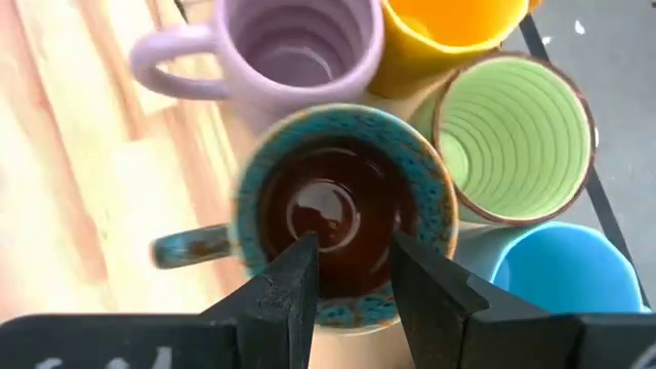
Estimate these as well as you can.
Suppose a detector swapped the horizontal pixel positions of the teal mug at pixel 356,314 and the green mug at pixel 514,126, with x growing rightward. Would the x-value it gives the green mug at pixel 514,126 be too large or too small?
Answer: Too small.
Dragging the green mug at pixel 514,126 to the left in the image: away from the centre or toward the centre?
Answer: Toward the centre.
Looking from the bottom of the picture upward, is the teal mug at pixel 356,314 seen later than the green mug at pixel 514,126?
Answer: No.
